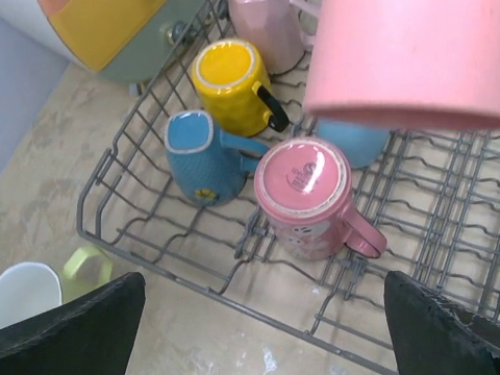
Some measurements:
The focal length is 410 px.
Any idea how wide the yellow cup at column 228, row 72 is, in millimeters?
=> 80 mm.
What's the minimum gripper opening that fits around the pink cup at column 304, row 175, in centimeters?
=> 7.9 cm.
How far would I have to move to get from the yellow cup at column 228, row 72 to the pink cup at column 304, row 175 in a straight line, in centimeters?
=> 17.4 cm.
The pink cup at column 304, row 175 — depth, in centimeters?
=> 35.6 cm.
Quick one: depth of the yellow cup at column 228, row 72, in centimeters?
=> 44.8 cm.
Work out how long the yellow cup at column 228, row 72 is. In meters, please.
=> 0.113 m.
